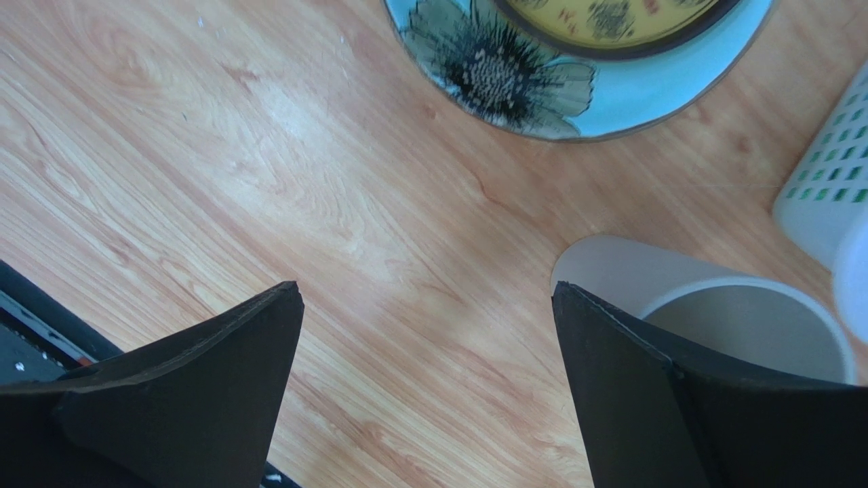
Query: If the image centre were the origin and the x-axis pointed right, would the white basket at [821, 204]'s x value be positive or negative?
Result: positive
Query: For a person standing where the camera is and facing the same way, which hand, right or left, is nearer to the white basket at [821, 204]?
Result: right
